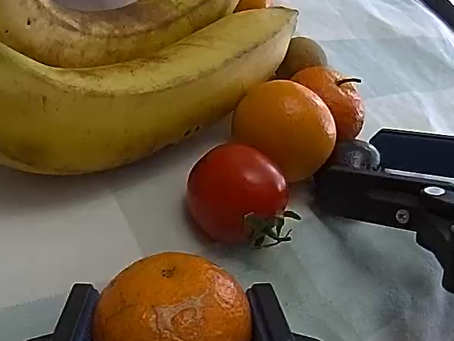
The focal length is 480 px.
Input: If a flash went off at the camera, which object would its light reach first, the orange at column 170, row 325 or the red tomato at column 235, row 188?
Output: The orange.
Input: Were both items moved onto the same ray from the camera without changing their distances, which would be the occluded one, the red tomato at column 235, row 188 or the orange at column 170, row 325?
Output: The red tomato.
